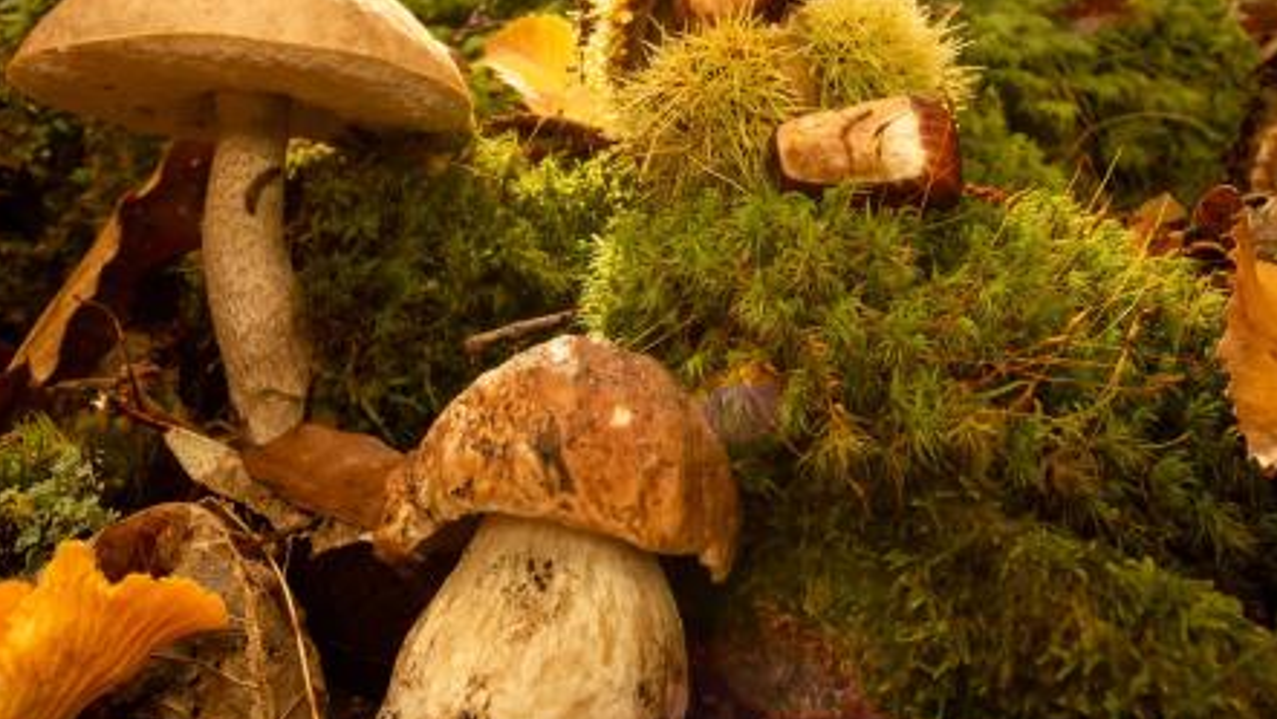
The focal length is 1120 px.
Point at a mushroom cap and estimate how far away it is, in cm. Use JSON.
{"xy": [241, 47], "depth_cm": 26.5}
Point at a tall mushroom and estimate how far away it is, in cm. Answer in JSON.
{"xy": [550, 604], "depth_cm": 22.8}
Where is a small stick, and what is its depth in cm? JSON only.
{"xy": [313, 708], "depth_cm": 23.1}
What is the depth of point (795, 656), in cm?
23.3
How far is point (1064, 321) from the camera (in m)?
0.245
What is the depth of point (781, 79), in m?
0.286
